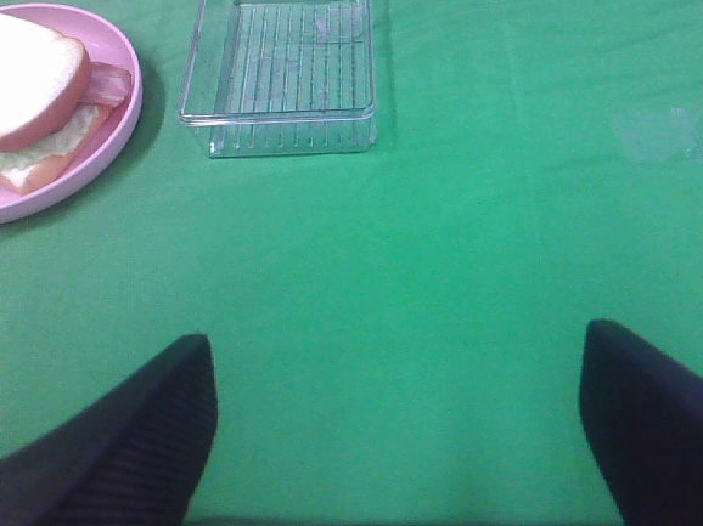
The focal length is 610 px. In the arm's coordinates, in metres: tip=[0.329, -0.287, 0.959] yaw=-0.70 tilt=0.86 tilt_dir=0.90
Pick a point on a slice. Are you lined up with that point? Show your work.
Slice: pixel (44, 64)
Where the gripper would land if lowered vertically: (392, 480)
Gap right in the picture ≈ -0.238 m
Gap up in the picture ≈ 0.262 m
Picture right, in the arm's axes = (cos(yaw), sin(yaw)) = (cos(-0.70), sin(-0.70)) = (0.765, -0.644)
Picture up, in the arm's axes = (-sin(yaw), cos(yaw)) = (0.644, 0.765)
Move = gap right * picture right + gap up * picture up = -0.238 * (0.765, -0.644) + 0.262 * (0.644, 0.765) = (-0.013, 0.354) m
Target = tip + move = (0.329, -0.287) + (-0.013, 0.354) = (0.316, 0.067) m
Distance to move = sqrt((-0.013)^2 + 0.354^2) = 0.354 m
Lined up (within 0.02 m)? 0.354 >= 0.02, so no
